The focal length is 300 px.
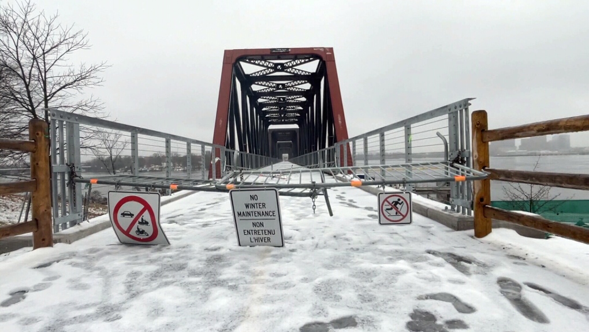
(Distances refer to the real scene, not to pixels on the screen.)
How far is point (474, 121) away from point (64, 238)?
443 centimetres

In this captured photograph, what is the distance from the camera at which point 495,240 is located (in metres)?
2.94

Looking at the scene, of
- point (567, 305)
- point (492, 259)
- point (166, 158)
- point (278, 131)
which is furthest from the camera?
point (278, 131)

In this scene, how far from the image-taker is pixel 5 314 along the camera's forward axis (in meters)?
1.80

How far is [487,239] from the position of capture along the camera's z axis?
3004 mm

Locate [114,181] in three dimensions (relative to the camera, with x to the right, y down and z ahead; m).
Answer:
(-1.88, 0.16, 3.14)

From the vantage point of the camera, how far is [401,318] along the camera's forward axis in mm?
1688

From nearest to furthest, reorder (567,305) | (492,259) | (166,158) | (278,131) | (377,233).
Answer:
(567,305), (492,259), (377,233), (166,158), (278,131)

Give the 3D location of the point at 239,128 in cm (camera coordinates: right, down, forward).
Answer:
(-398, -272, 2200)

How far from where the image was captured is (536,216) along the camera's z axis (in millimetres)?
2613

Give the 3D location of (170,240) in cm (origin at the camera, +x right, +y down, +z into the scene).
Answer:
(-137, 82, 332)

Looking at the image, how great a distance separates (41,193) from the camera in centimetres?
288

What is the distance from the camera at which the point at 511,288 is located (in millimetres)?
2006

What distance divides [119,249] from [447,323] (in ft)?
9.66

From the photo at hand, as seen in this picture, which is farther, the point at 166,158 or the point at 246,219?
the point at 166,158

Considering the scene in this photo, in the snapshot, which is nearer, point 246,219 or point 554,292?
point 554,292

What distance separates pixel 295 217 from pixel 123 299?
9.04 ft

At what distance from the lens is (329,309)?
1809mm

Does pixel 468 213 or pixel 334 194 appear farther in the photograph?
pixel 334 194

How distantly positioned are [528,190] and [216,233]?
17.3 m

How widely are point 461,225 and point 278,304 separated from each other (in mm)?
2477

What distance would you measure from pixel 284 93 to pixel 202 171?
2247cm

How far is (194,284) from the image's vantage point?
218 centimetres
